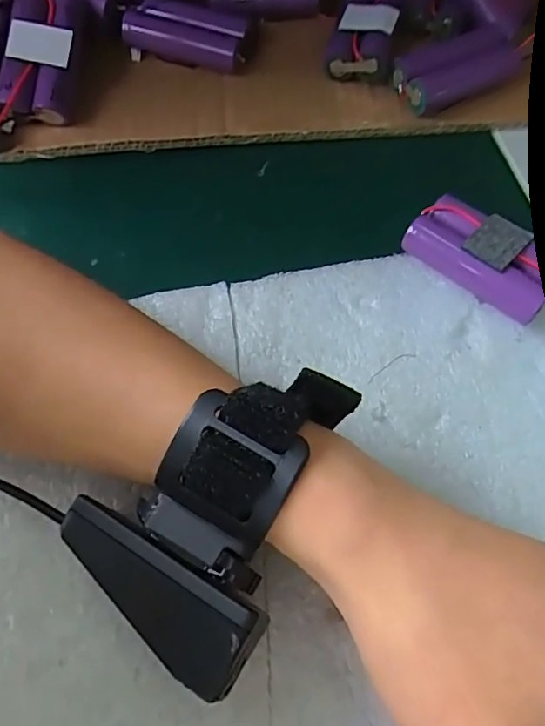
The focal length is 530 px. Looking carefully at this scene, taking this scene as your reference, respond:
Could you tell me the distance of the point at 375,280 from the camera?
0.245 m

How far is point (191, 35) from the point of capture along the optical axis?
30.2 centimetres

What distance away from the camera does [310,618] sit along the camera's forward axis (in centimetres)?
18.8

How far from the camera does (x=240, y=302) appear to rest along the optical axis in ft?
0.787

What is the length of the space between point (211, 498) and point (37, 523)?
0.308ft

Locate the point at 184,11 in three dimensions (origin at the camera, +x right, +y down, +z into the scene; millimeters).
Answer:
(-50, -198, 300)

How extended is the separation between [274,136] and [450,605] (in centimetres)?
24.7

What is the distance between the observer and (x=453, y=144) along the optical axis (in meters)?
0.299

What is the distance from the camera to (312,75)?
1.000 ft

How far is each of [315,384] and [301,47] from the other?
23.8 centimetres

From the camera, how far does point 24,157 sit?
0.285 metres

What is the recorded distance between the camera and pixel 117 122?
0.946 feet

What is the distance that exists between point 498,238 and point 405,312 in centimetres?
5.0

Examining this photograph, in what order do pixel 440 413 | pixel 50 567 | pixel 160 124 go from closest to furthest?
pixel 50 567 < pixel 440 413 < pixel 160 124

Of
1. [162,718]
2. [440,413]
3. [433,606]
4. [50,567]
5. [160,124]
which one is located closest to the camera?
[433,606]

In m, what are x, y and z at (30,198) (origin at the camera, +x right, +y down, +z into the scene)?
(-0.136, -0.092, 0.300)

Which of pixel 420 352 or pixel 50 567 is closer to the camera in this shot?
pixel 50 567

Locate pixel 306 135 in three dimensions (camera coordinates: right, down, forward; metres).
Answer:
(0.018, -0.125, 0.291)

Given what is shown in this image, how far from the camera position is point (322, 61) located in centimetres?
30.1

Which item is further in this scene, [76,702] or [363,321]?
[363,321]

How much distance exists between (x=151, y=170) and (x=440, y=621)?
0.856ft

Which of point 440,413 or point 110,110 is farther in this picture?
point 110,110
